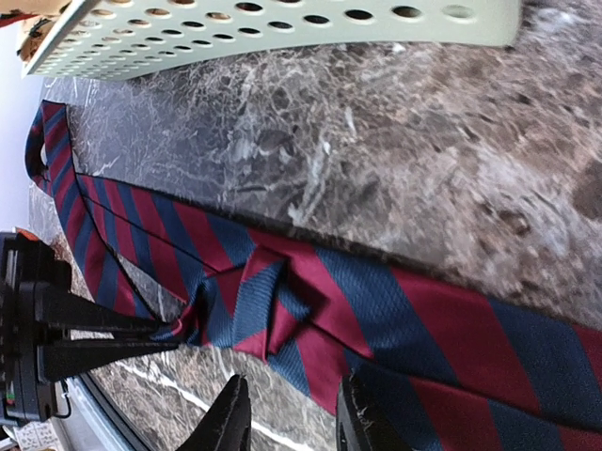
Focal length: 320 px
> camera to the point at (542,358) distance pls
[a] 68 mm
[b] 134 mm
[a] 68 mm
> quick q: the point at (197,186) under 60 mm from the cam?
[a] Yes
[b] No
[b] No
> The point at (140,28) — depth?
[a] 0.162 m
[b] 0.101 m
[b] 0.101 m
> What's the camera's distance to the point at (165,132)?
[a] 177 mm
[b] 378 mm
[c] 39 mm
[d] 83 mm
[a] 177 mm
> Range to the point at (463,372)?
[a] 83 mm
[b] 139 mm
[a] 83 mm
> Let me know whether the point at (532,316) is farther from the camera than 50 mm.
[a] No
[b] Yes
[b] Yes
